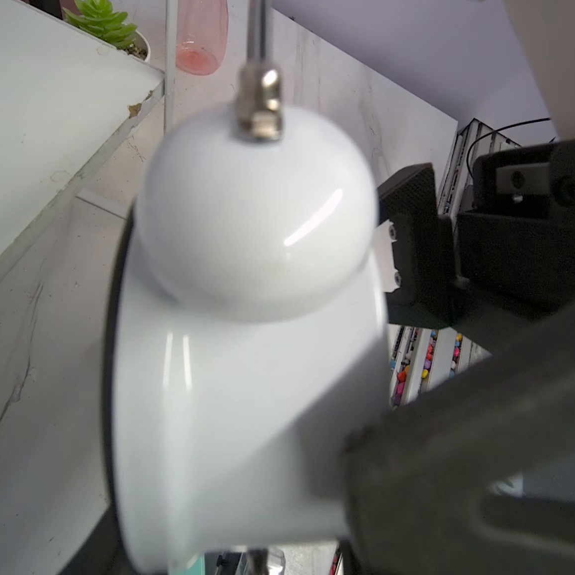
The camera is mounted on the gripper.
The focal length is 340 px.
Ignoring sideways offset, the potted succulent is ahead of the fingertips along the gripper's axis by 12.7 inches.
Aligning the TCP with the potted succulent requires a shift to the left.
